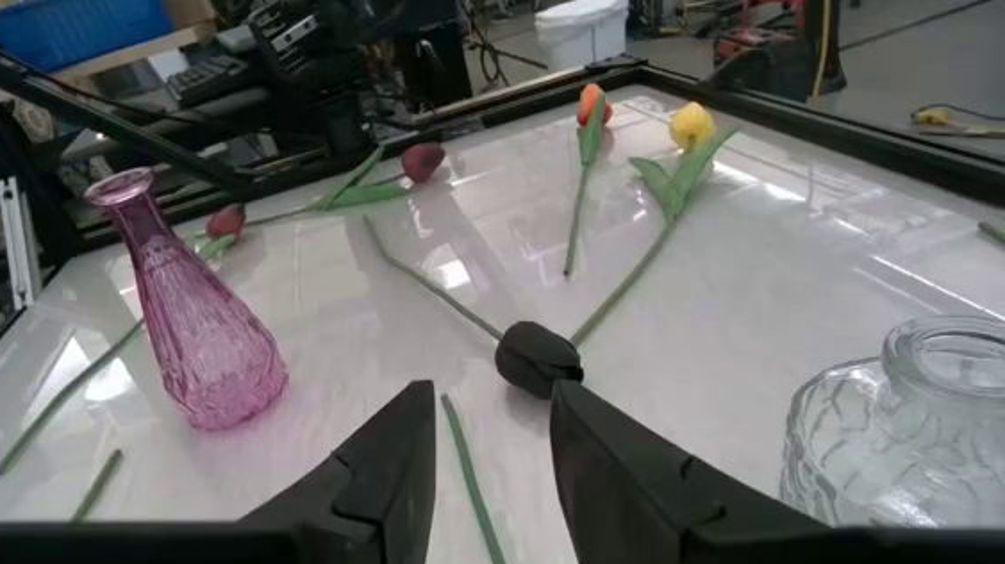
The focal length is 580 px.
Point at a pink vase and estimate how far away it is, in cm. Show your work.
Pixel: (213, 343)
Edge pixels: (123, 172), (246, 418)
Span in the image = sqrt((246 - 123)^2 + (418 - 172)^2) = 275 px
Physical span ≈ 14.9 cm
Distance from the camera = focal length * physical span / span in the image = 580 * 14.9 / 275 = 31.4 cm
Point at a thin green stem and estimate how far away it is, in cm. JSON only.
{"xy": [102, 479], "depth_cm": 33.1}
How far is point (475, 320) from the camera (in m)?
0.370
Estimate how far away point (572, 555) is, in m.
0.222
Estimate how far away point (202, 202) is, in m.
0.708
